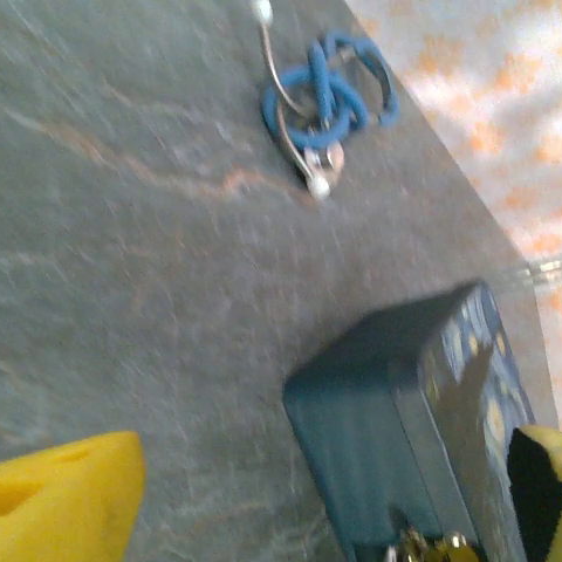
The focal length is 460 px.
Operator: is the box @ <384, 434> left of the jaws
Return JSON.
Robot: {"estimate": false}
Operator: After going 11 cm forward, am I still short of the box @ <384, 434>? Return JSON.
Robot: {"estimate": false}
